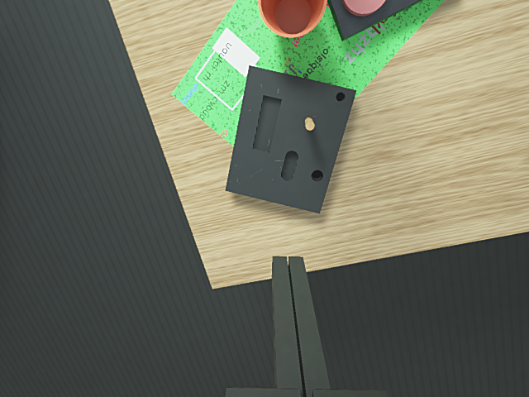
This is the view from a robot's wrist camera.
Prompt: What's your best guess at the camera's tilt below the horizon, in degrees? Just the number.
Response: 71

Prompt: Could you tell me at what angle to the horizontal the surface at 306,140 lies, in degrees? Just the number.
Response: 0

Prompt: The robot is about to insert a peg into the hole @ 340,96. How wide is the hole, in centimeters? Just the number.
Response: 1.2

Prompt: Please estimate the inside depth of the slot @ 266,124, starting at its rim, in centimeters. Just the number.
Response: 0.7

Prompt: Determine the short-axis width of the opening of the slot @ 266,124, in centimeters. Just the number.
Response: 2.5

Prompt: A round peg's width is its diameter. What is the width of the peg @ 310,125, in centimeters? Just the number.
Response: 1.1

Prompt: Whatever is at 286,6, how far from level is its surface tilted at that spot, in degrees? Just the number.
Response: 0

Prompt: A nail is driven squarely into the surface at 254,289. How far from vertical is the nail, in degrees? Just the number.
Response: 0

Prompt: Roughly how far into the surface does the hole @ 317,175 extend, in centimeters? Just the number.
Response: 2.0

